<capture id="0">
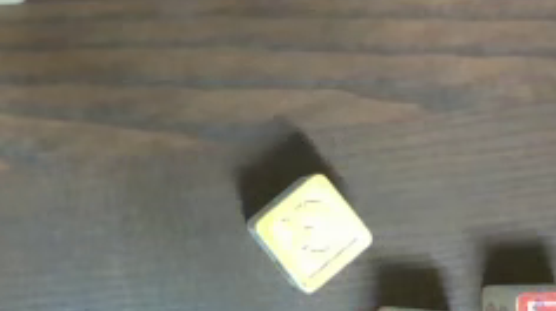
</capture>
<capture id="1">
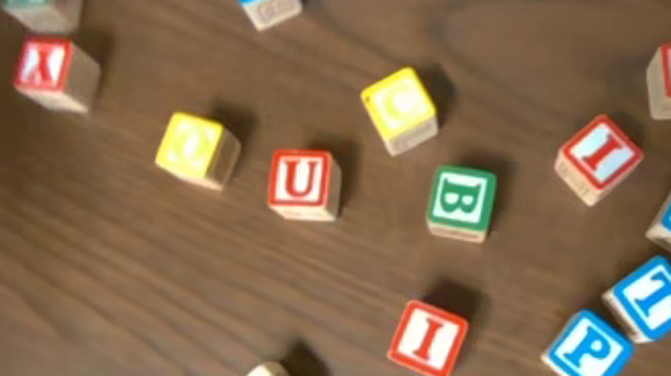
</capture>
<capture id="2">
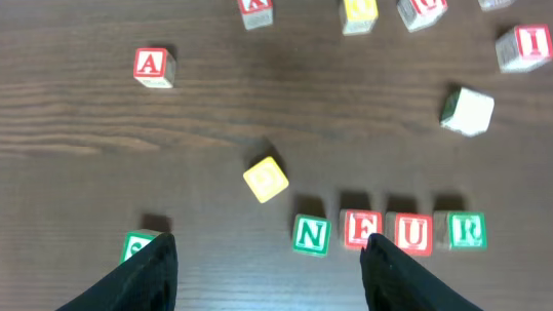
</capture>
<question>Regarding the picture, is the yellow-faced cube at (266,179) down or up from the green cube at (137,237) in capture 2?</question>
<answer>Up.</answer>
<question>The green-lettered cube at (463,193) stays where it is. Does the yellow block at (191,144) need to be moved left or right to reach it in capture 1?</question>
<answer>Right.</answer>
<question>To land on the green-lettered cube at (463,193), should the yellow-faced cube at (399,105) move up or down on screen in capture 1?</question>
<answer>Down.</answer>
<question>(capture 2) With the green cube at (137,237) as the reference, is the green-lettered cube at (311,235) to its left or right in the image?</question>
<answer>Right.</answer>
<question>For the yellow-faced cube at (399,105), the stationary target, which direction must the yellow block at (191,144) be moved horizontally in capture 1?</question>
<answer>Right.</answer>
